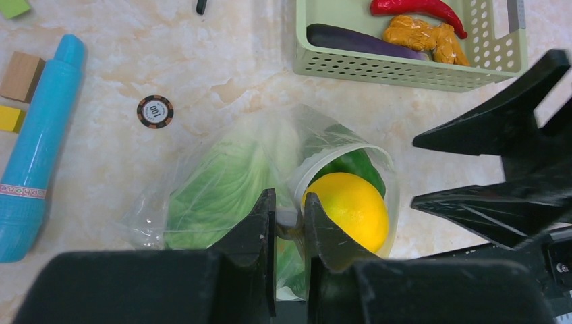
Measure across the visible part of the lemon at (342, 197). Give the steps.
True size ~ 5.8 cm
Opposite edges: (317, 180), (388, 229)
Size in pixels = sqrt((388 - 317)**2 + (229 - 180)**2) = 86 px
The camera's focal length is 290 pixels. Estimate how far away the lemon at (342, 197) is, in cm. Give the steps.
Depth = focal length * true size / size in pixels = 290 * 5.8 / 86 = 19.6 cm
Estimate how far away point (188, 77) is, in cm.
35.2
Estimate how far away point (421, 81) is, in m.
0.391
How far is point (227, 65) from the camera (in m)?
0.364
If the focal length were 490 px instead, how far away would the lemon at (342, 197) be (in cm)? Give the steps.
Depth = focal length * true size / size in pixels = 490 * 5.8 / 86 = 33.0 cm
